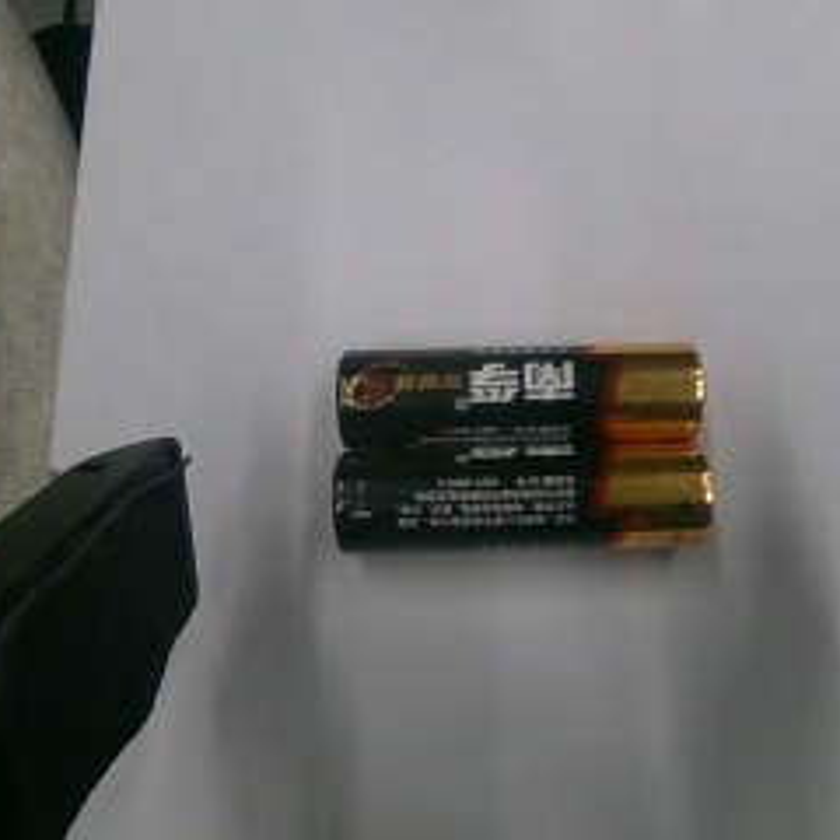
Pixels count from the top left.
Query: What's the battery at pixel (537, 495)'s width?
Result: Roughly 1.3 centimeters
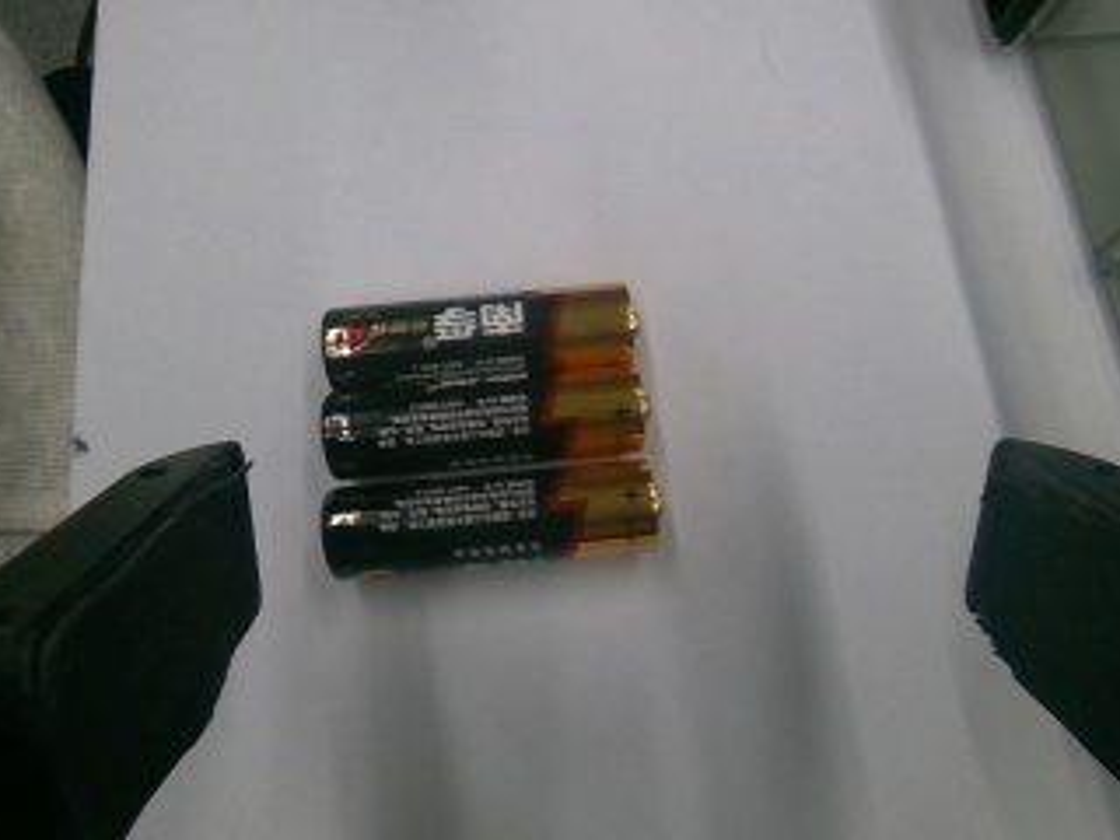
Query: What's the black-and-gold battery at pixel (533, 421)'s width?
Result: Roughly 1.2 centimeters
